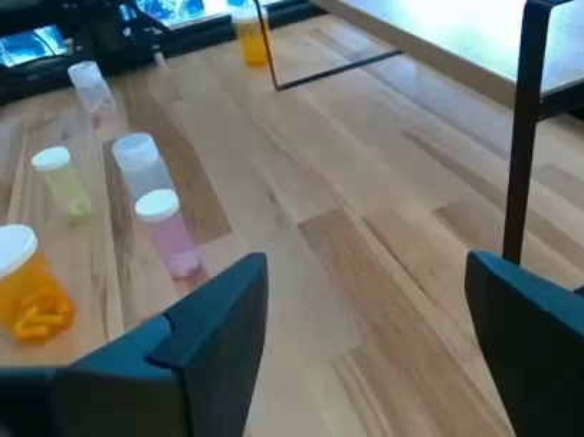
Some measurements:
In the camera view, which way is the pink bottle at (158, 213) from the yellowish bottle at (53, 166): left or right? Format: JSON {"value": "right"}
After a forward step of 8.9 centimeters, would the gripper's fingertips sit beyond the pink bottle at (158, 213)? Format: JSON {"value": false}
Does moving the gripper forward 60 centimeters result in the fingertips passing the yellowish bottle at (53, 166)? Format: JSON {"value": true}
